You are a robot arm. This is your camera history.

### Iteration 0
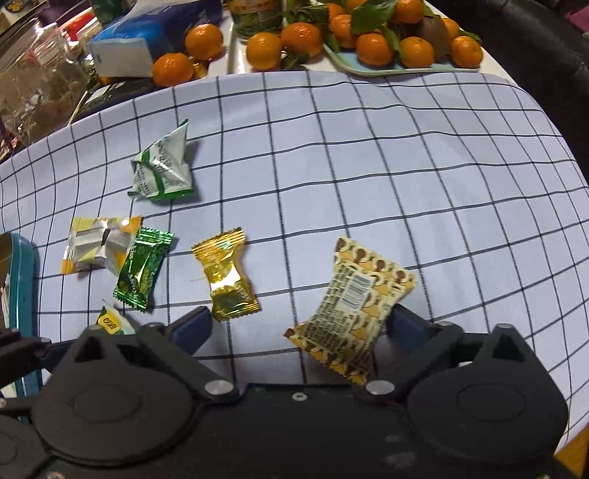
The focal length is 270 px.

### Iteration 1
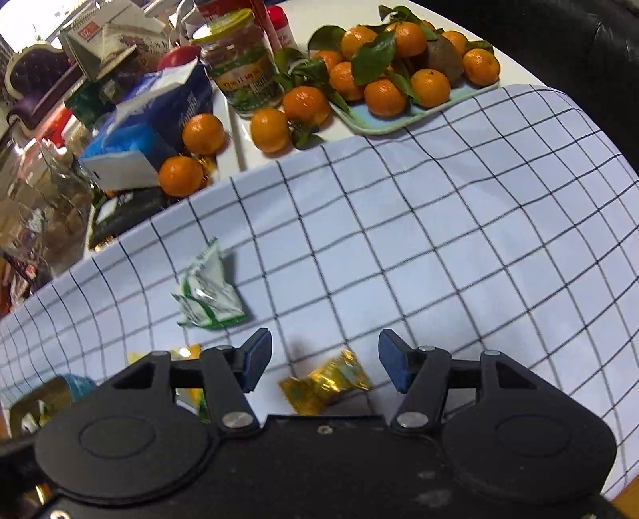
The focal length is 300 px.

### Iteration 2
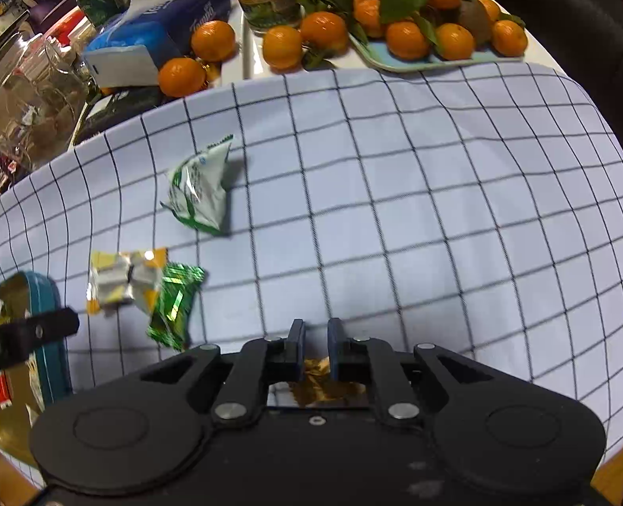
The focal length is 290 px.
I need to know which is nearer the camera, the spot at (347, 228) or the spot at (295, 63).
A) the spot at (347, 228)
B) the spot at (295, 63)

A) the spot at (347, 228)

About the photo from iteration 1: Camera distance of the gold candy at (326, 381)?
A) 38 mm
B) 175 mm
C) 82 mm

B) 175 mm

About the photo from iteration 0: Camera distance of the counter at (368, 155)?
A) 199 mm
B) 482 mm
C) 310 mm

A) 199 mm

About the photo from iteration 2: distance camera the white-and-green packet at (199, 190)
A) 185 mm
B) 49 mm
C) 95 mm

A) 185 mm

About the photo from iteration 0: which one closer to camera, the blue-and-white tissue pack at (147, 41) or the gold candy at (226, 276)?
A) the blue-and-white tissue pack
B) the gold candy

B) the gold candy

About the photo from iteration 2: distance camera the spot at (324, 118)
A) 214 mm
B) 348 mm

A) 214 mm

